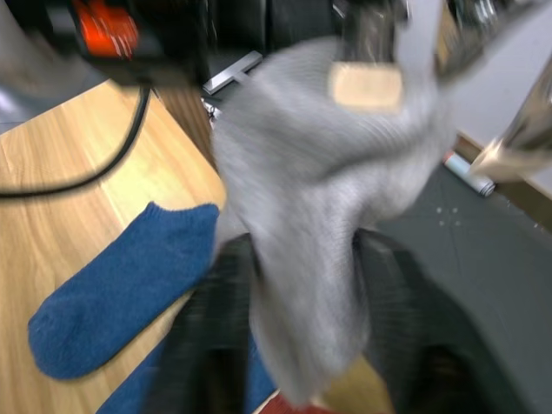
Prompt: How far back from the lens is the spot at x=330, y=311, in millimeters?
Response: 94 mm

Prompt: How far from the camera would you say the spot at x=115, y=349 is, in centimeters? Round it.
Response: 25 cm

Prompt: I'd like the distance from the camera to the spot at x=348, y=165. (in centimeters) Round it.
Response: 8 cm

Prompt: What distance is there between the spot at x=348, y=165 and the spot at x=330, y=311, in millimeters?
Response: 41 mm

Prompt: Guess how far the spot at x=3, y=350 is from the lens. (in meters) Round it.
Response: 0.27 m

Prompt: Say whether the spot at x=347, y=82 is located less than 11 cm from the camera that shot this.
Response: yes

